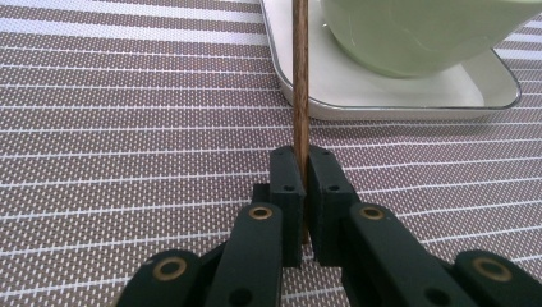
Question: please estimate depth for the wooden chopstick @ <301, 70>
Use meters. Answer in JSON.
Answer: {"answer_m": 0.092}

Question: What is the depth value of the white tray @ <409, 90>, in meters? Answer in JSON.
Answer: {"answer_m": 0.170}

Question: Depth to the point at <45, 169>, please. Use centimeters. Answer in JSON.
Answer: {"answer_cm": 11.0}

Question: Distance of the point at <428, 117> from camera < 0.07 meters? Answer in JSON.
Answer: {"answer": false}

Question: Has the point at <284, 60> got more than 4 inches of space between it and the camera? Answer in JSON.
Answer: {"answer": true}

